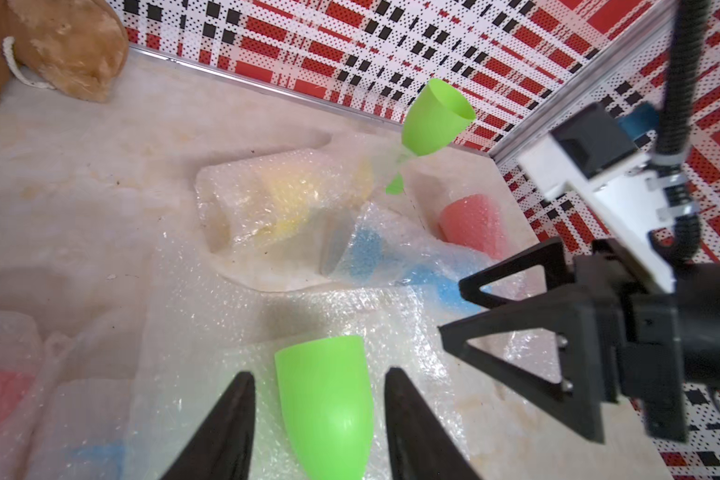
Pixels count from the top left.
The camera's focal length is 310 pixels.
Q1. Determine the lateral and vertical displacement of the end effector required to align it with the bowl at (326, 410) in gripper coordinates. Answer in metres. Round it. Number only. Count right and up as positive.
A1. (0.01, -0.15)

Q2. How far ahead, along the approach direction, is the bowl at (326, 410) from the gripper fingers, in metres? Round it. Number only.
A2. 0.09

